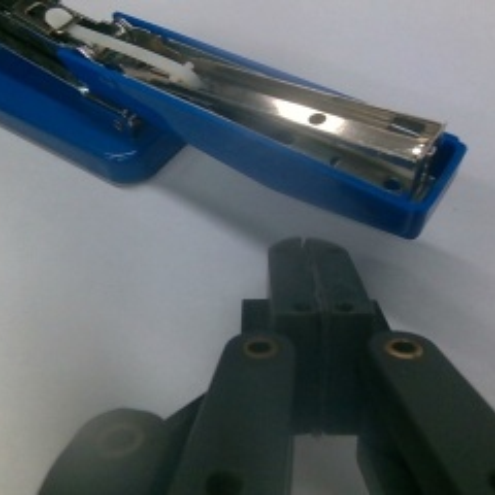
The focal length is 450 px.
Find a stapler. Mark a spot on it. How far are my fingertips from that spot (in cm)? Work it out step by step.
Where the fingertips would meet: pixel (298, 273), depth ≈ 11.2 cm
Stapler: pixel (120, 91), depth ≈ 12.7 cm
Ahead = object depth − fingertip depth = 12.7 − 11.2 = 1.5 cm
Right of the fingertips ≈ -4.9 cm
Down from the fingertips ≈ -5.0 cm
Total distance = √(ahead² + right² + down²) = √(1.5² + (-4.9)² + (-5.0)²) = 7.2 cm
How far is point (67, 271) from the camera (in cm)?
12.6
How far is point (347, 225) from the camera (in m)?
0.130
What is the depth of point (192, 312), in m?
0.118
